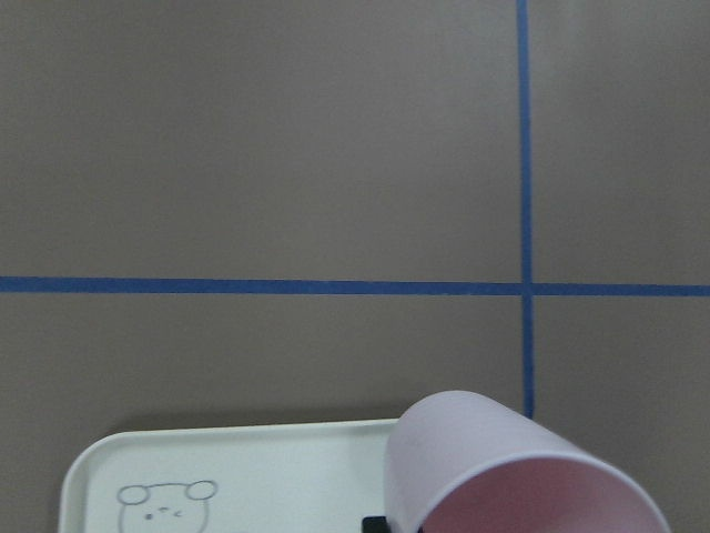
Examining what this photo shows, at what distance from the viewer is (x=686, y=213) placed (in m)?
0.45

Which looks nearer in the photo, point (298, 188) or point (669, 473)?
point (298, 188)

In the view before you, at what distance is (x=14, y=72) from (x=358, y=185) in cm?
23.5

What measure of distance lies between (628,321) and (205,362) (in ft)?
1.11

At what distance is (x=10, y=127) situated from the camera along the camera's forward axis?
1.066ft

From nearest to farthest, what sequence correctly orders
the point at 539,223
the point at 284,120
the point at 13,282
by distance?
the point at 13,282
the point at 284,120
the point at 539,223

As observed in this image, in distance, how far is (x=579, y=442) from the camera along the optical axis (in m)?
0.41

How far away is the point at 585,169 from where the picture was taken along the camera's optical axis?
0.43 metres

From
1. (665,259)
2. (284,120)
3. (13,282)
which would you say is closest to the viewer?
(13,282)

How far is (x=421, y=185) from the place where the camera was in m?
0.39

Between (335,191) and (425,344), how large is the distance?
0.13m

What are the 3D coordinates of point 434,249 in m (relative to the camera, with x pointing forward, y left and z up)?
(0.391, -0.060, 0.015)

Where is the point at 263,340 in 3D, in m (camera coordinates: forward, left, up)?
(0.353, 0.063, -0.048)

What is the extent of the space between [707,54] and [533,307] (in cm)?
30.3

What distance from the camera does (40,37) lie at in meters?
0.33

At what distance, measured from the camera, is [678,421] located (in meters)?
0.43

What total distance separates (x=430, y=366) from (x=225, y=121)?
0.752 feet

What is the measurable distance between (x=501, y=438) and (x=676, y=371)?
0.36 meters

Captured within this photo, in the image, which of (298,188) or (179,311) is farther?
(298,188)

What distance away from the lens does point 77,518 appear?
30.9 centimetres

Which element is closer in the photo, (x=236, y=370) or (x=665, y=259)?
(x=236, y=370)

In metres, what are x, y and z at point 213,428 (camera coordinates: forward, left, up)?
(0.339, 0.093, -0.104)

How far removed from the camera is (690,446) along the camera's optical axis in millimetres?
434
